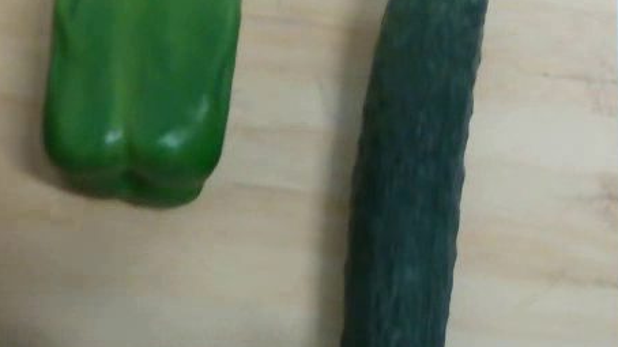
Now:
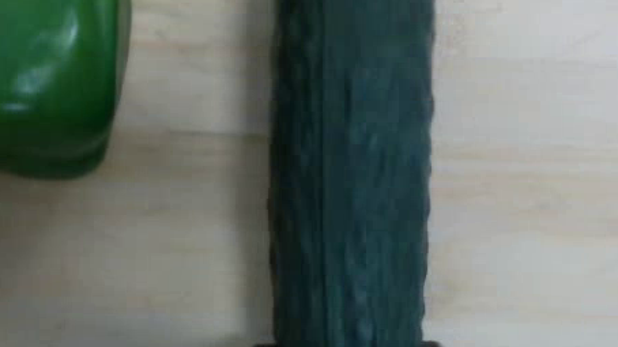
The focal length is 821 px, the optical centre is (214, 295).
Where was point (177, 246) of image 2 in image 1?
[242, 260]
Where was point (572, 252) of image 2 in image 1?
[510, 286]
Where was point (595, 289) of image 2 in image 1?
[525, 311]
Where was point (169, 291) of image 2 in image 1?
[235, 290]
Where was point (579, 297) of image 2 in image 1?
[514, 316]
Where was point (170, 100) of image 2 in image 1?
[243, 162]
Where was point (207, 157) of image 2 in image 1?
[266, 202]
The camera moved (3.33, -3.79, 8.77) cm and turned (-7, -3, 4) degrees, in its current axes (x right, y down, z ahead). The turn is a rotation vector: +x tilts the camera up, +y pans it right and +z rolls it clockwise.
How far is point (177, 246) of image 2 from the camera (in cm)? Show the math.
In image 1: (242, 260)
Lens distortion: small
With the camera's turn undone = (242, 260) rotated by (7, 3, -4) degrees = (280, 155)
Disparity in x = 280 - 177 = 103 px
Pixels from centre = 280 - 214 = 66 px
Depth = (focal length * move right - pixels from centre * move ahead) / disparity = (821 * 3.33 - 66 * 8.77) / 103 = (2733.93 - 578.82) / 103 = 2155.11 / 103 = 20.9 cm
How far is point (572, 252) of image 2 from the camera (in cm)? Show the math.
In image 1: (510, 286)
Lens distortion: small
With the camera's turn undone = (510, 286) rotated by (7, 3, -4) degrees = (558, 161)
Disparity in y = 161 - 252 = -91 px
Pixels from centre = 161 - 295 = -134 px
Depth = (focal length * move down - pixels from centre * move ahead) / disparity = (821 * (-3.79) - (-134) * 8.77) / (-91) = (-3111.59 - (-1175.18)) / (-91) = -1936.41 / (-91) = 21.3 cm
